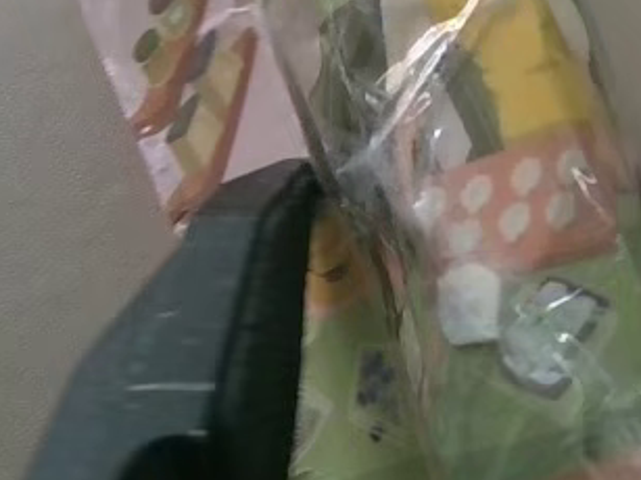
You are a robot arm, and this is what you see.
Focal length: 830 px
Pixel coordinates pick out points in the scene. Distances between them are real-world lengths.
**Question:** For the log: distance between point [416, 322] and point [247, 65]?
**Answer:** 0.050 m

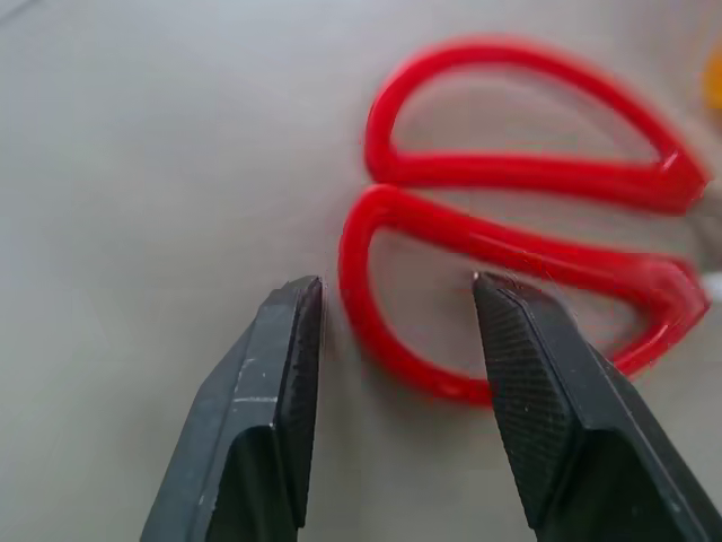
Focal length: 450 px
**Question:** For the log: distance between point [503, 63] and point [310, 427]?
**Answer:** 0.103 m

